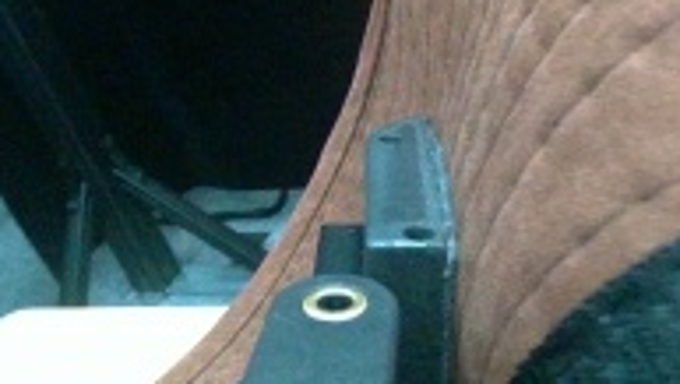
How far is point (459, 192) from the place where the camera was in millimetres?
95

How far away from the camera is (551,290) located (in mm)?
70

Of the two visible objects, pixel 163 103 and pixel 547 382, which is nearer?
pixel 547 382

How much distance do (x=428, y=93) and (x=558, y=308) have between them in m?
0.063

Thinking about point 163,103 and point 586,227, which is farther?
point 163,103

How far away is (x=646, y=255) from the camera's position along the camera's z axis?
2.37 inches

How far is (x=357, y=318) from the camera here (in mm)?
76

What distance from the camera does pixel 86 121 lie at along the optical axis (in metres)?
1.431

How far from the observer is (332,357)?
0.072m

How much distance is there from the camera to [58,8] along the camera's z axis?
4.594 feet

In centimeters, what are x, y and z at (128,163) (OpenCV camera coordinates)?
(-41.6, -5.7, 153.4)

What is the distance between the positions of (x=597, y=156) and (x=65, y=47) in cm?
148.2

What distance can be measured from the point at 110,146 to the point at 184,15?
29.1 cm

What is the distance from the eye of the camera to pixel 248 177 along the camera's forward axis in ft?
5.423

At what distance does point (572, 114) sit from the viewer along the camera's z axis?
0.232ft

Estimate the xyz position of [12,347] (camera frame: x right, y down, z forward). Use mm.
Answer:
(-233, 110, 559)

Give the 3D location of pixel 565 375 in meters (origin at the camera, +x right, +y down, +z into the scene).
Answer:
(0.020, 0.016, 0.067)

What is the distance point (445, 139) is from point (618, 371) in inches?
2.08

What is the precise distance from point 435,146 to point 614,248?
0.053 meters

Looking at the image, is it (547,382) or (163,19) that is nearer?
(547,382)

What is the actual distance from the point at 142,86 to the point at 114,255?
0.352 meters
